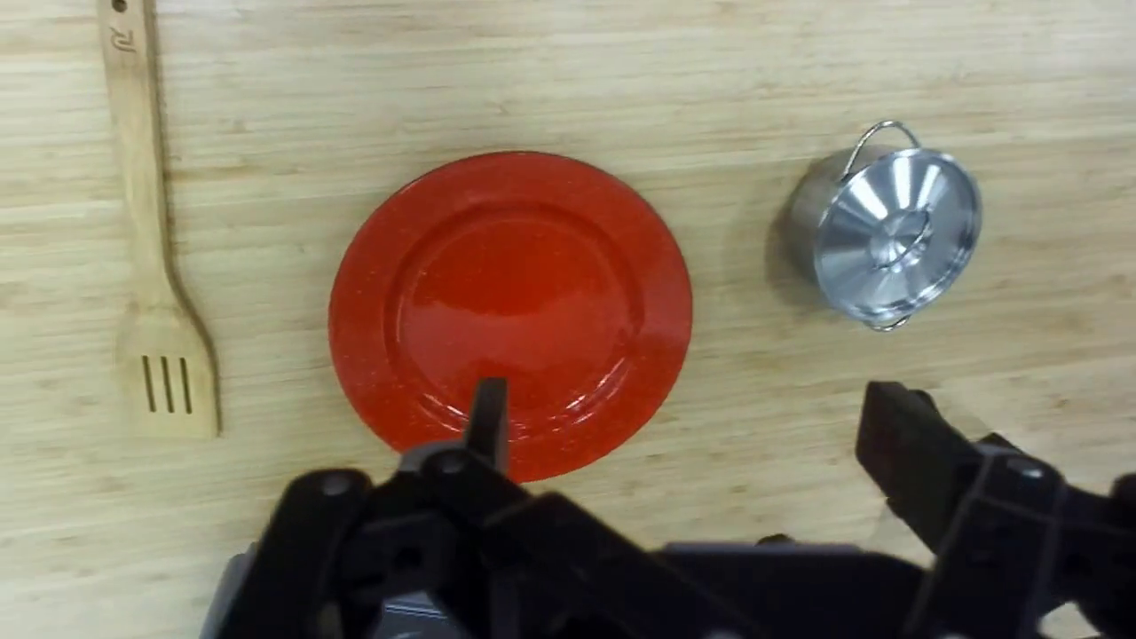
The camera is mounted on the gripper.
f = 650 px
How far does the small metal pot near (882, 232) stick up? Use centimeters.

5.3 cm

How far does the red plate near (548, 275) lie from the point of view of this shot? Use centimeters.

46.6 cm

